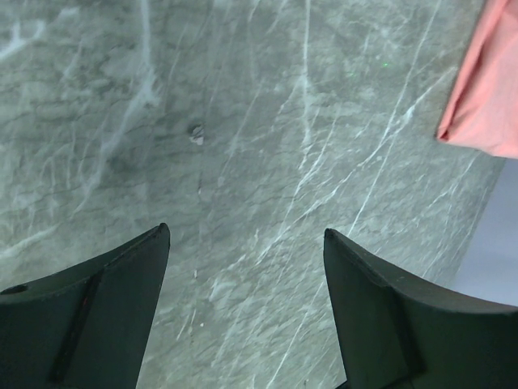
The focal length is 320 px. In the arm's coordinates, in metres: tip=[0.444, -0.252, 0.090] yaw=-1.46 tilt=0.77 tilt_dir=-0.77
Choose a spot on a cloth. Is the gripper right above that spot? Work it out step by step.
Cloth: pixel (481, 113)
Where the gripper would land: (180, 185)
Error right in the picture ~ 0.354 m
Error up in the picture ~ 0.019 m
Picture right, in the arm's axes = (cos(yaw), sin(yaw)) = (cos(-1.46), sin(-1.46)) = (0.111, -0.994)
Picture up, in the arm's axes = (-sin(yaw), cos(yaw)) = (0.994, 0.111)
Move = error right * picture right + error up * picture up = 0.354 * (0.111, -0.994) + 0.019 * (0.994, 0.111) = (0.058, -0.350) m
Target = tip + move = (0.444, -0.252) + (0.058, -0.350) = (0.502, -0.602) m
Distance to move = sqrt(0.058**2 + (-0.350)**2) = 0.355 m
Lined up (within 0.02 m)? 0.355 >= 0.02, so no
